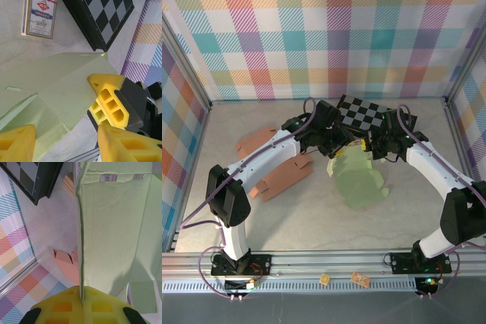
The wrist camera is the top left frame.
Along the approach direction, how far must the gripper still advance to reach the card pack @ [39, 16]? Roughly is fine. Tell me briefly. Still 8 inches.
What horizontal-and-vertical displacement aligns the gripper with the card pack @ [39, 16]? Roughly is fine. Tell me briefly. Correction is 2 inches left and 3 inches up.
